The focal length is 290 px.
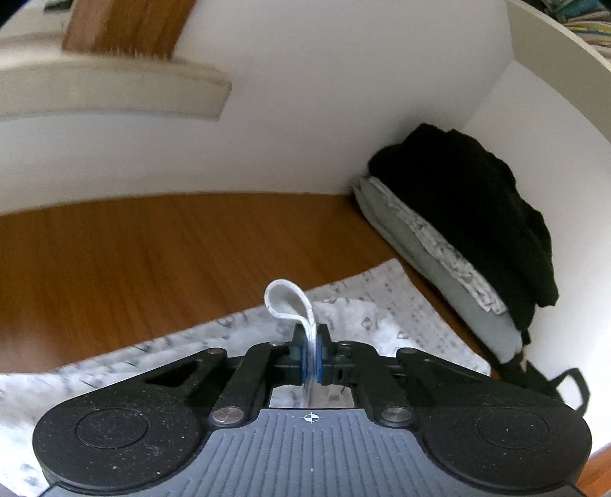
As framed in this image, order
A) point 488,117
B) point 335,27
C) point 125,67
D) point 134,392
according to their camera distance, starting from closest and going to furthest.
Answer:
point 134,392 < point 125,67 < point 335,27 < point 488,117

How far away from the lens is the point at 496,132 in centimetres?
44.5

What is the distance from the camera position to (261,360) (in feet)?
0.28

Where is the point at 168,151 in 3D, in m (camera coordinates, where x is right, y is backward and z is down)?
(-0.107, -0.186, -0.081)

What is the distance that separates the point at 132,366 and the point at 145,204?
0.422 feet

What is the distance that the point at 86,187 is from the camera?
152 millimetres

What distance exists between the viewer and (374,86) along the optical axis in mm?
273

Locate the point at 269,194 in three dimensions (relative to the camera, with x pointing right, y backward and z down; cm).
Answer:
(-4.2, -28.3, -6.5)

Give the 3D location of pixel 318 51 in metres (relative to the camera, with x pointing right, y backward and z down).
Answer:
(0.006, -0.196, -0.176)

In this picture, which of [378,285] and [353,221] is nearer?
[378,285]

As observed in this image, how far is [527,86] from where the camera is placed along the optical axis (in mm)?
372

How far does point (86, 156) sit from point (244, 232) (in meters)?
0.14

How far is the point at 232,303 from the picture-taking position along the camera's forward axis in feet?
0.55

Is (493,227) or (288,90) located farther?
(493,227)

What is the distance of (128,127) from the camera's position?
14.8cm

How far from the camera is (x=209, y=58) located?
0.15 m

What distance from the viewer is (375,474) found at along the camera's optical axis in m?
0.04

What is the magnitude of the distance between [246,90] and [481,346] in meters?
0.36

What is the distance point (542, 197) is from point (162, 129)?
61.1cm

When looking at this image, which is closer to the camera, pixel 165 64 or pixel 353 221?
pixel 165 64

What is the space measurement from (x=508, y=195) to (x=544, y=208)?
0.745ft

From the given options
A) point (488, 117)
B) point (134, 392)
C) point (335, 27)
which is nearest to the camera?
point (134, 392)

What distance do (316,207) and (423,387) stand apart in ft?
0.87
